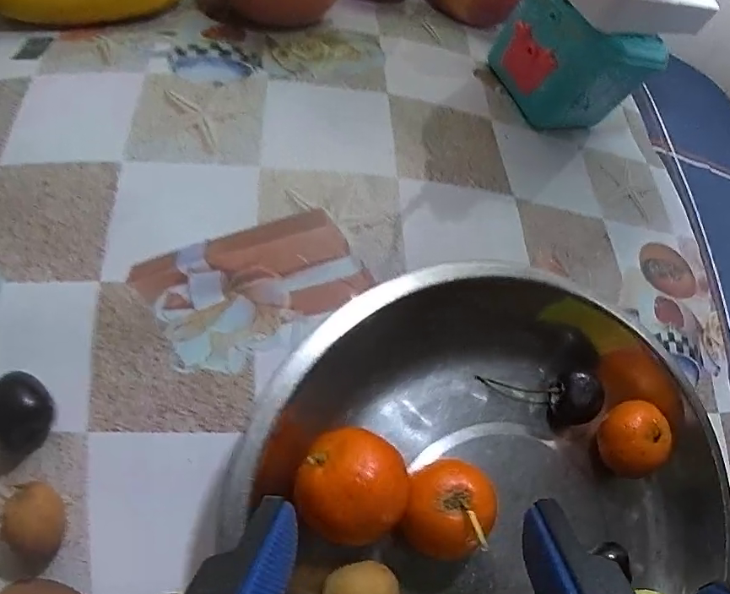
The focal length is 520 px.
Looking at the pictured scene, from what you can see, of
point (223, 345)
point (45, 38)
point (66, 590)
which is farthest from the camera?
point (45, 38)

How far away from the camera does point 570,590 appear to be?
2.93 inches

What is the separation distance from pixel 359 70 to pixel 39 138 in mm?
179

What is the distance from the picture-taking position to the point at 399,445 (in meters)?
0.201

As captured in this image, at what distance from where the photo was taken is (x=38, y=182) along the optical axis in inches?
8.10

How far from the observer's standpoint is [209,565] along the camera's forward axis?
85 millimetres

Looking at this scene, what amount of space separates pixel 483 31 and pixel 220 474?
34.3 cm

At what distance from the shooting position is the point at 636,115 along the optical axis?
36.3 centimetres

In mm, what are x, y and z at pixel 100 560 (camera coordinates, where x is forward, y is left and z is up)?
(153, 99, -91)

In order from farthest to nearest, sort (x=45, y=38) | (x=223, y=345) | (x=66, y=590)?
(x=45, y=38) > (x=223, y=345) > (x=66, y=590)

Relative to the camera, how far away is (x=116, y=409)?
0.179m

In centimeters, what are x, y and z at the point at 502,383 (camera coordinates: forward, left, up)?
(22.4, -6.2, -3.8)

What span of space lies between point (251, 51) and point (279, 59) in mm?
18

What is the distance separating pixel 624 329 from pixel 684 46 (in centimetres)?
43.7

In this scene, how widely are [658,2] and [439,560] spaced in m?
0.297

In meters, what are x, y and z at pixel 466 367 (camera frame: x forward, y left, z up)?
(0.223, -0.044, -0.030)

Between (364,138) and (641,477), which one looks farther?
(364,138)

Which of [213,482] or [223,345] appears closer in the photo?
[213,482]

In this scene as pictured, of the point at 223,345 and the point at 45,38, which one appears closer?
the point at 223,345

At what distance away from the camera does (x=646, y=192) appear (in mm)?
319

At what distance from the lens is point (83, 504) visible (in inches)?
6.30

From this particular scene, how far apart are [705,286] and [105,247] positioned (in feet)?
1.160

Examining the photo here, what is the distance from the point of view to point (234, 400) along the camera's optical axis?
192 mm
